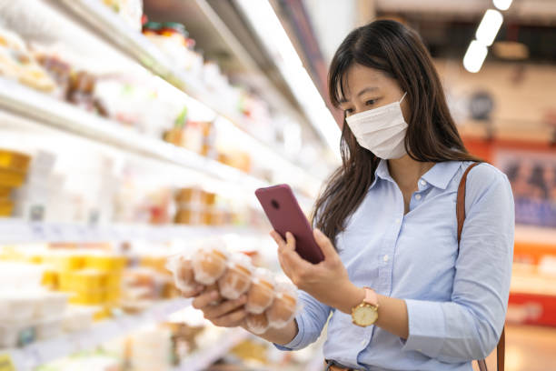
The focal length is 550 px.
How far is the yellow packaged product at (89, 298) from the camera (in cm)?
217.6
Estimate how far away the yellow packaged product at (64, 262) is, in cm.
223.6
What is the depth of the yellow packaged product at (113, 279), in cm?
236.2
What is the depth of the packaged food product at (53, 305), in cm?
188.5
